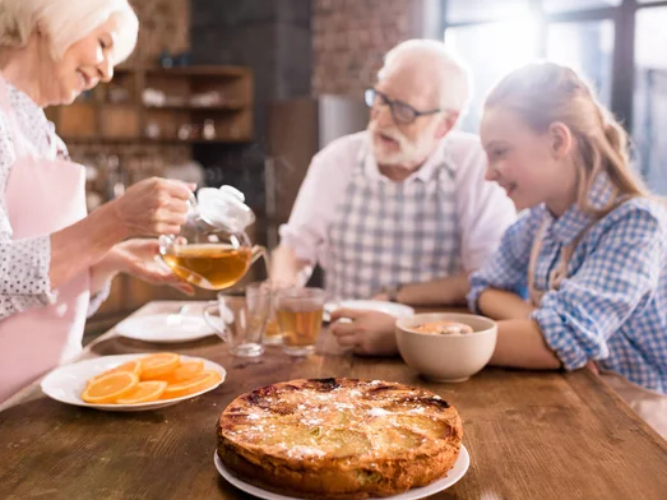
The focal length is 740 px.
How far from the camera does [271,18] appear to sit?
593 cm

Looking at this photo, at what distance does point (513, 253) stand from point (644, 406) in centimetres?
52

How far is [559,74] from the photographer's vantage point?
63.7 inches

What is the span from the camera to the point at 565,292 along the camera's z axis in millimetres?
1392

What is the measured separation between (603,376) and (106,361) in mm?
986

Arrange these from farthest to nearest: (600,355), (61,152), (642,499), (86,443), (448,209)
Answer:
(448,209)
(61,152)
(600,355)
(86,443)
(642,499)

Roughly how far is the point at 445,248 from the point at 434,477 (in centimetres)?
166

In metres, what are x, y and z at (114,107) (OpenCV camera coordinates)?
(-1.77, -1.15, 5.93)

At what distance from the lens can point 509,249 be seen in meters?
1.90

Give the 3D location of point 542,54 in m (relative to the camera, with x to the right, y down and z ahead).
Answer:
(1.52, -1.43, 5.42)

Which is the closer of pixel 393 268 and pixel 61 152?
pixel 61 152

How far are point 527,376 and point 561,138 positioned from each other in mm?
545

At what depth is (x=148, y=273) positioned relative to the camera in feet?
5.53

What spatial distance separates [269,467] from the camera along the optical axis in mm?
815

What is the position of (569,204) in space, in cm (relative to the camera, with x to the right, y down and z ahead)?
(52, -10, 164)

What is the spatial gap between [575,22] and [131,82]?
136 inches

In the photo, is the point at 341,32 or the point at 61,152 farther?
the point at 341,32

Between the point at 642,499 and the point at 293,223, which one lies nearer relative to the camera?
the point at 642,499

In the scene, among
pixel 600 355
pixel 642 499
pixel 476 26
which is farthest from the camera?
pixel 476 26

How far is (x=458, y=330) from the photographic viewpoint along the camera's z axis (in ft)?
4.36

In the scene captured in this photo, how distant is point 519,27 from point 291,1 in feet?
5.95

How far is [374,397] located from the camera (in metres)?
1.04

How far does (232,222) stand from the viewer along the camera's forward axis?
1.43 meters
